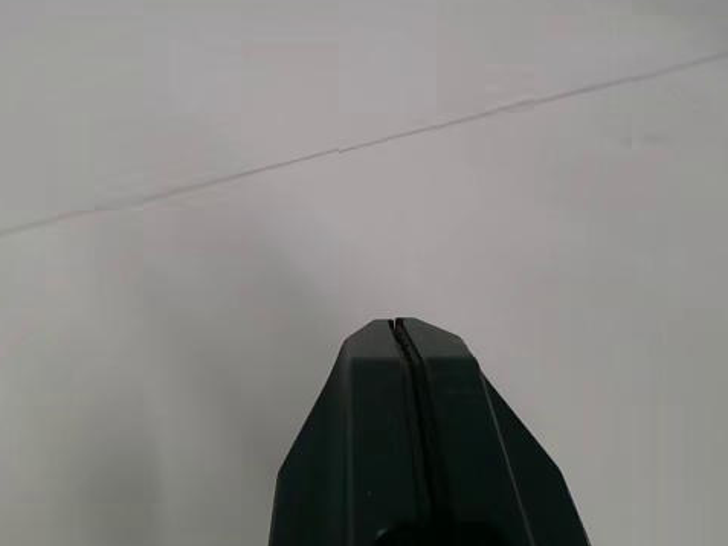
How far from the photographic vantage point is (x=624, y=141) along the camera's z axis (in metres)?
0.24

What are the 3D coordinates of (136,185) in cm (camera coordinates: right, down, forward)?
(-8.5, -3.3, 22.1)

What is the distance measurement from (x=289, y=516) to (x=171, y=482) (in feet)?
0.30

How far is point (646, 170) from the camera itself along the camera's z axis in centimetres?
23.3

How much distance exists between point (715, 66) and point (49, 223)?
0.29 metres

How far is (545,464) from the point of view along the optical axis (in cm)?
6.5

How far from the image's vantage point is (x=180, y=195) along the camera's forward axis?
0.22 metres

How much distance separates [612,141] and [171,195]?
17.3cm

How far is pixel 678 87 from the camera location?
0.27 meters

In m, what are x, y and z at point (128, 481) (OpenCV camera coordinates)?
(-0.056, 0.050, 0.140)

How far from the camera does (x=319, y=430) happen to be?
0.07 metres

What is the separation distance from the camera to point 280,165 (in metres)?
0.23

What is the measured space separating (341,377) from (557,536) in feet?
0.09

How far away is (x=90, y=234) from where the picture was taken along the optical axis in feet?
0.67

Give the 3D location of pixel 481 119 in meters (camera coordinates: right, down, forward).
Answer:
(0.048, -0.063, 0.252)

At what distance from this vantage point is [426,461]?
6.2 centimetres
